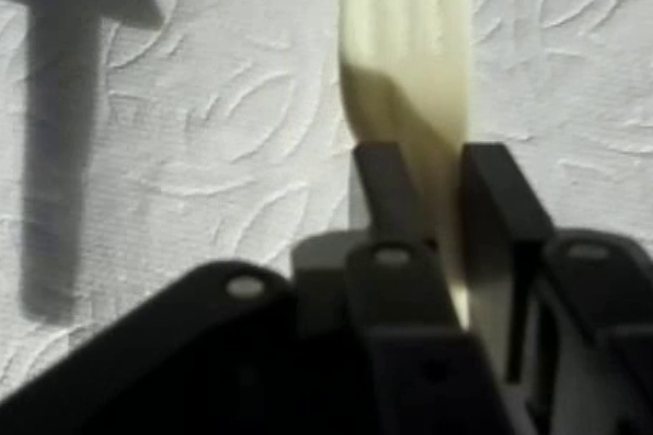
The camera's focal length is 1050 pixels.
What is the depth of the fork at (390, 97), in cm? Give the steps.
Real size ≈ 2.2 cm
Edge pixels: (342, 97), (469, 97)
Apparent size = 469 − 342 = 127 px
Depth = focal length × real size ÷ apparent size = 1050 × 2.2 ÷ 127 = 18.2 cm
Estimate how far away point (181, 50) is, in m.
0.248
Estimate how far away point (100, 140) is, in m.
0.245
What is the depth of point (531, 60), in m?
0.241
